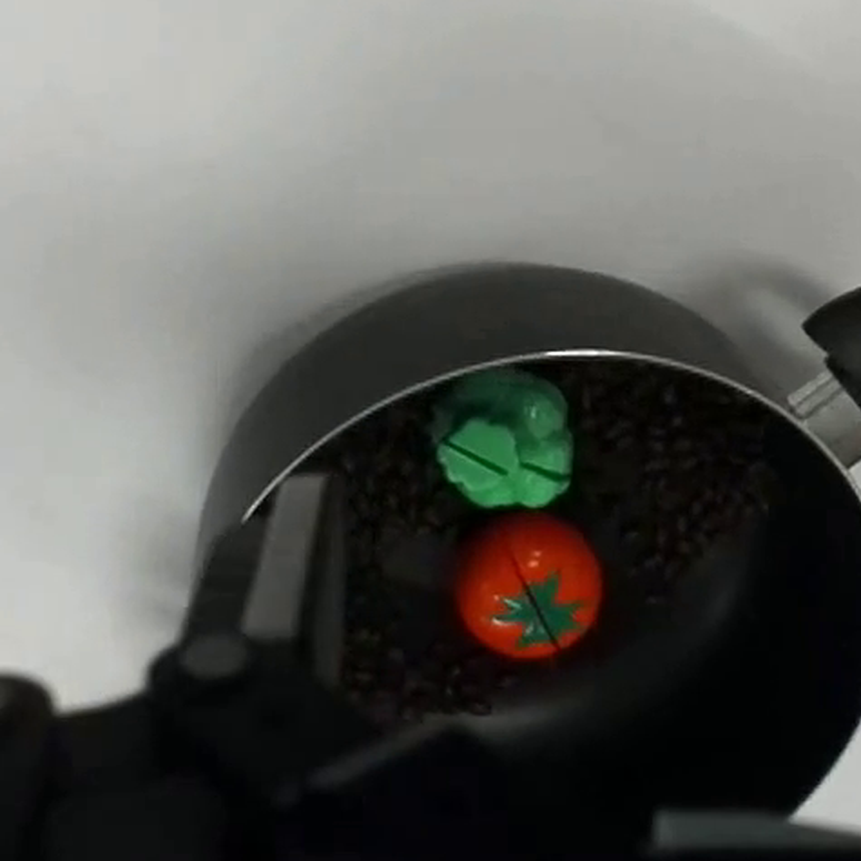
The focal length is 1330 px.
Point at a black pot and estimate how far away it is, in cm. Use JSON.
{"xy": [704, 716], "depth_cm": 56.3}
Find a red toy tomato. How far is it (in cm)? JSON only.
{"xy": [526, 571], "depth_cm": 51.5}
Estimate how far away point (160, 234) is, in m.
0.479
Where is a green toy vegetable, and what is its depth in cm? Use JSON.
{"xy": [501, 417], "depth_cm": 48.5}
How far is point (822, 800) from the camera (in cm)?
64.1
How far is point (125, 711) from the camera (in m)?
0.117
